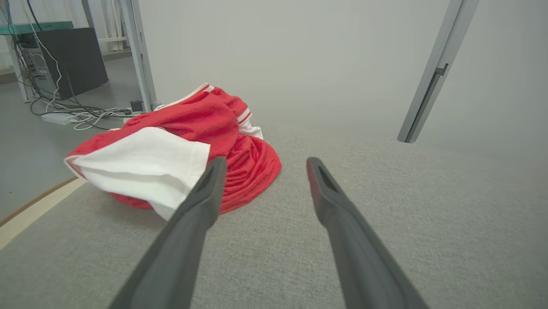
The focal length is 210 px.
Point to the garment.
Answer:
(205, 141)

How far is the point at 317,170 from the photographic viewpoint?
0.299ft

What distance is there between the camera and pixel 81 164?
19.6 centimetres

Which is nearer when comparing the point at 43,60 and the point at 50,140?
the point at 50,140

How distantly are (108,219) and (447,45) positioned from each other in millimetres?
848

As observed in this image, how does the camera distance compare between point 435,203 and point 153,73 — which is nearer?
point 435,203

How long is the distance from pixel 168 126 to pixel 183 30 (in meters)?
0.667

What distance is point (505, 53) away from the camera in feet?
1.777

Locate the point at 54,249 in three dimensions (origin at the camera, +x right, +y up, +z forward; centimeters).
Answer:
(-22.8, -10.5, 20.7)

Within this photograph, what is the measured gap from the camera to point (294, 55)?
0.690m

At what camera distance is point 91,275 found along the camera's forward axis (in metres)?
0.189

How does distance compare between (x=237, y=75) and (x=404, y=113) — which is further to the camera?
(x=237, y=75)

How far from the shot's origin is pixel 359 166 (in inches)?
13.53

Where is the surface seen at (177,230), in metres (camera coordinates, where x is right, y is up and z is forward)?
(-0.031, -0.026, 0.068)

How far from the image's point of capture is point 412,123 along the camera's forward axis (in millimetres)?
712

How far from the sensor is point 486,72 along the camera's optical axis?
1.889ft

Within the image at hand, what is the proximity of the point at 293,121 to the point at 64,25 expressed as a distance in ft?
5.943

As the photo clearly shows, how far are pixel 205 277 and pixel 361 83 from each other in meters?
0.683
